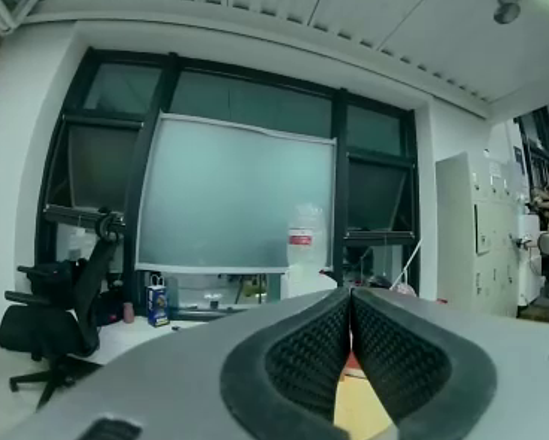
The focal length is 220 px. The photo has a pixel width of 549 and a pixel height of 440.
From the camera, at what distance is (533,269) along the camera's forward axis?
1465mm

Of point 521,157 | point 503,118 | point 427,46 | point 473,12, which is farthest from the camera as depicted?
point 521,157

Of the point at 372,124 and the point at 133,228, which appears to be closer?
the point at 133,228

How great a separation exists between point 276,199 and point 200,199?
0.624m

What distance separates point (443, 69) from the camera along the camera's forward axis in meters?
1.596

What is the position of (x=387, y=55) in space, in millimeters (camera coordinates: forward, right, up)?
(1661, 1026, 1620)

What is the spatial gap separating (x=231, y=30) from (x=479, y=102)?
10.070ft

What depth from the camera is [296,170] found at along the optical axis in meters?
2.000

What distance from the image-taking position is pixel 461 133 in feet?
6.246

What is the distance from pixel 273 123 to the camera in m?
2.057

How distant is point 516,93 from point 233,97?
342.6 centimetres

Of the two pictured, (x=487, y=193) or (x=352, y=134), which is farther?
(x=352, y=134)

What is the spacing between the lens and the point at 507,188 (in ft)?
4.814

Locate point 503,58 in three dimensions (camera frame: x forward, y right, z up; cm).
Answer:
(111.3, 217.7, 157.9)

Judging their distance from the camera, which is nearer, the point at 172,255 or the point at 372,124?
the point at 172,255

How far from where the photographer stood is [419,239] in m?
2.030

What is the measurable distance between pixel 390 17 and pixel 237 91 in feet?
5.039

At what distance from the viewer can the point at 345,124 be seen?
197.8cm

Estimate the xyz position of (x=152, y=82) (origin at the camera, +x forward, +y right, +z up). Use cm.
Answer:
(187.0, -120.4, 119.8)

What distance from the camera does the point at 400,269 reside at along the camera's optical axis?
229.3cm

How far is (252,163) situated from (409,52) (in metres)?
1.866

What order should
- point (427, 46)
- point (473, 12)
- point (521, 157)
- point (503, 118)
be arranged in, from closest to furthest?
point (473, 12) → point (427, 46) → point (503, 118) → point (521, 157)

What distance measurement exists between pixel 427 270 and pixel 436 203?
2.274 feet
